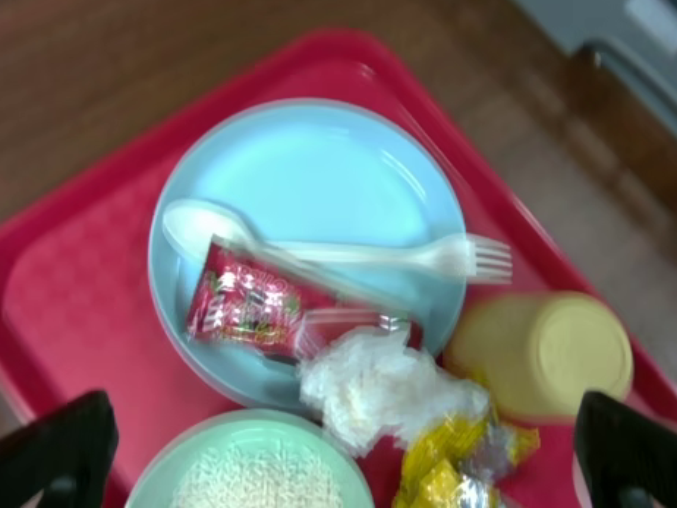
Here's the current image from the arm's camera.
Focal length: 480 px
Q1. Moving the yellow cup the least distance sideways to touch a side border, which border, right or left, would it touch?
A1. Right.

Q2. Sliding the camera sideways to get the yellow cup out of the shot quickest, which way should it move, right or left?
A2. Left.

